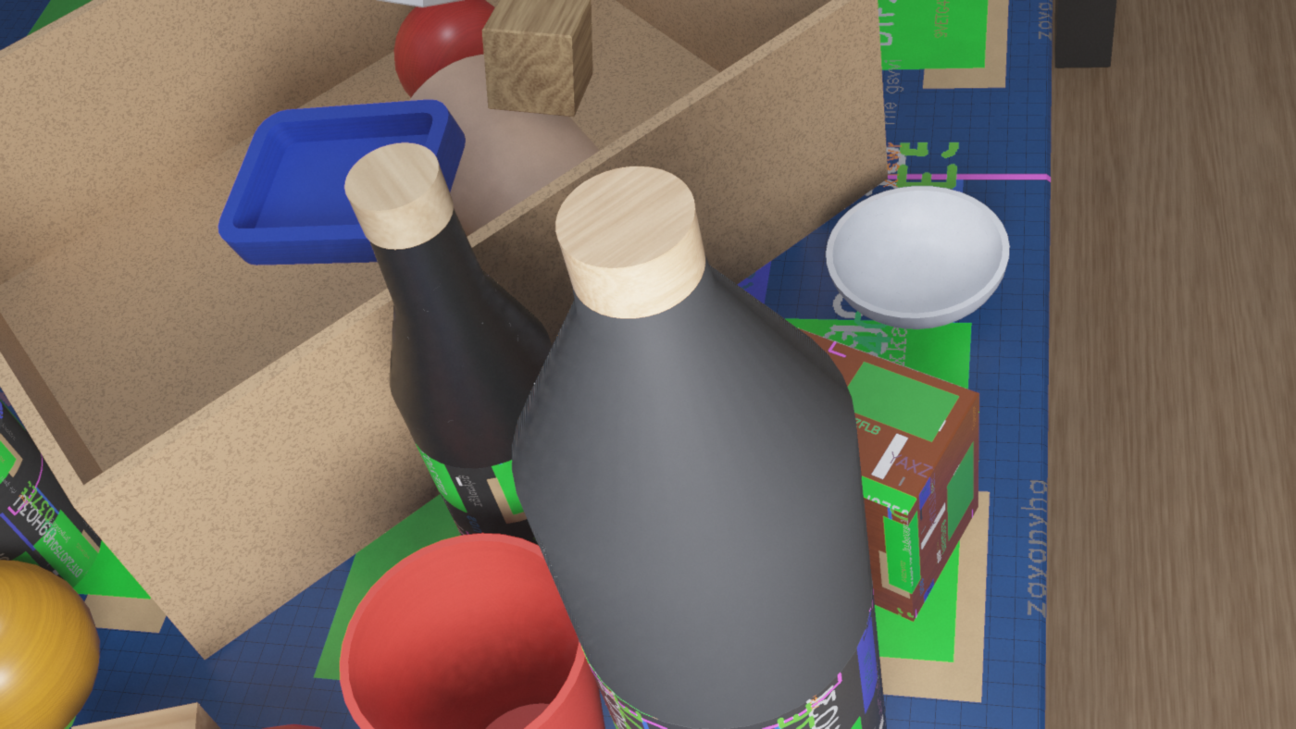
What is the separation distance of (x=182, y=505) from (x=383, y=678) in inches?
4.63

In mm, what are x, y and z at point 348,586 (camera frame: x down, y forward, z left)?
(97, 638, 131)

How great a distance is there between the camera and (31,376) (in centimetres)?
66.9

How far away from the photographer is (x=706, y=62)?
0.815m

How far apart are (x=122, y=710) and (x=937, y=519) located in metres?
0.351

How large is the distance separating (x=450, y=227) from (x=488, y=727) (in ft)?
0.728

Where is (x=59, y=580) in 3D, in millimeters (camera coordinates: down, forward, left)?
(90, 605, 245)

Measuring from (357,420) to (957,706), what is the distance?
265 mm

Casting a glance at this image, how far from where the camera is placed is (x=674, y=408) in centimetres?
32.2

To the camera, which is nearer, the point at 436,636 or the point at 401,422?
the point at 436,636

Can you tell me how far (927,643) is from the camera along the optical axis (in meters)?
0.574

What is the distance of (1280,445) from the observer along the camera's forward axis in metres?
1.503

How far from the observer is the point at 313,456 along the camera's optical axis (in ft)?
1.958

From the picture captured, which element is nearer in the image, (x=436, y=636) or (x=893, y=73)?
(x=436, y=636)

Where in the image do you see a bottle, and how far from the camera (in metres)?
[449, 339], 0.484 metres

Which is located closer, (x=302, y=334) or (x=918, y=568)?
(x=918, y=568)

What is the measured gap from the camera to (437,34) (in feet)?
2.523

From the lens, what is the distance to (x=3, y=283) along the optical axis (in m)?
0.799
